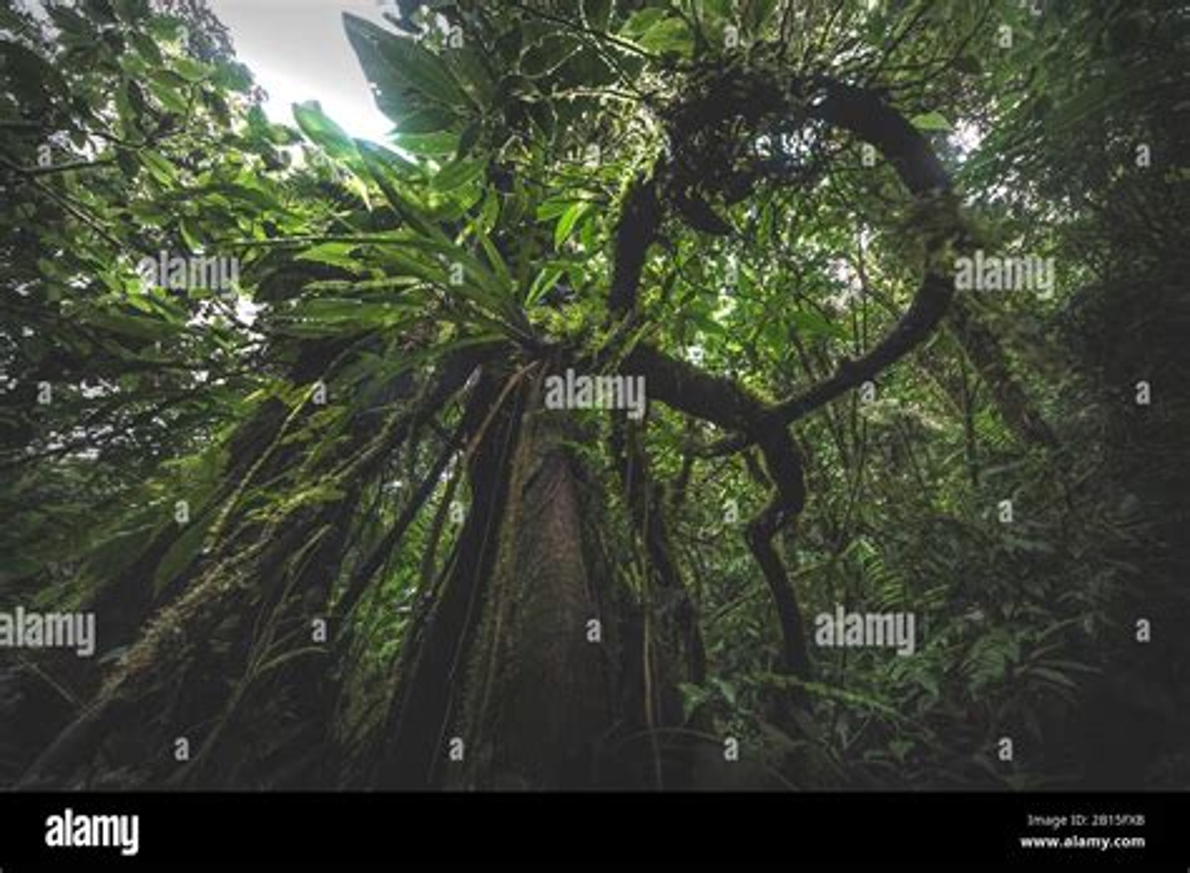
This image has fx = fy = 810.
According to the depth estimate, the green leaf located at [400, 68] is 2.03 meters from the camera.
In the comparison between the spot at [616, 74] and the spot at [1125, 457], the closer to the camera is the spot at [616, 74].
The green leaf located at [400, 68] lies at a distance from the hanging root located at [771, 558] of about 1.93 meters.
